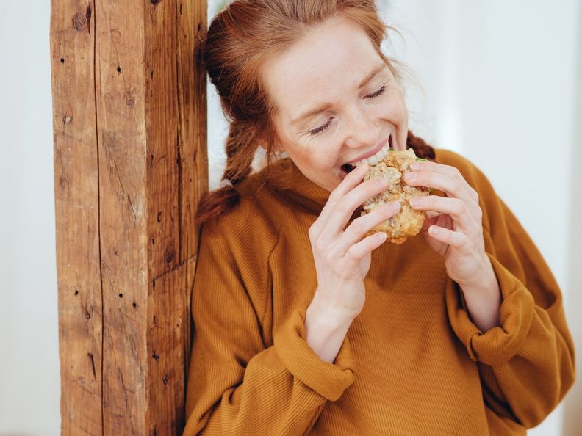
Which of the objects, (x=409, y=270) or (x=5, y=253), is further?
(x=5, y=253)

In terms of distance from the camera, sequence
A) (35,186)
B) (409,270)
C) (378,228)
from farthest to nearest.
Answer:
(35,186), (409,270), (378,228)

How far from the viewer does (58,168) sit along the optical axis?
1205 millimetres

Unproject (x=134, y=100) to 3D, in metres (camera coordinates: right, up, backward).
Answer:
(-0.23, 0.17, -1.13)

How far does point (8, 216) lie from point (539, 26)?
2172mm

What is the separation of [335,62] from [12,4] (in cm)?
225

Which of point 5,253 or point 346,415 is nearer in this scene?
point 346,415

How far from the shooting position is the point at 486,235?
1422mm

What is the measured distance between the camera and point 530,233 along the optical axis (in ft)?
7.70

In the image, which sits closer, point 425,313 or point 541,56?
point 425,313

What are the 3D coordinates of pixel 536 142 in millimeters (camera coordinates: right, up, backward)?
(715, 222, -2295)

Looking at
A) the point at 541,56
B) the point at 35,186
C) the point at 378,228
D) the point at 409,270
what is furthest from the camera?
the point at 35,186

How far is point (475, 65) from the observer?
8.97 feet

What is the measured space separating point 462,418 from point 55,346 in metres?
2.27

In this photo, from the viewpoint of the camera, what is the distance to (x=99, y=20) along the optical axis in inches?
44.4

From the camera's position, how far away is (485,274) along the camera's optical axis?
1254mm

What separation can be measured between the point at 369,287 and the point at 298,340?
0.67ft

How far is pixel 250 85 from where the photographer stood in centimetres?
125

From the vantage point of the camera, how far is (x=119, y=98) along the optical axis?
3.73ft

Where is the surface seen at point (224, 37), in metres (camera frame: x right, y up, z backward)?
(-0.11, 0.30, -1.26)

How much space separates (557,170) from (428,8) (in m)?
0.95

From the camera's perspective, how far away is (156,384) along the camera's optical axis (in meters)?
1.22

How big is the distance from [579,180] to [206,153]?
1.35 meters
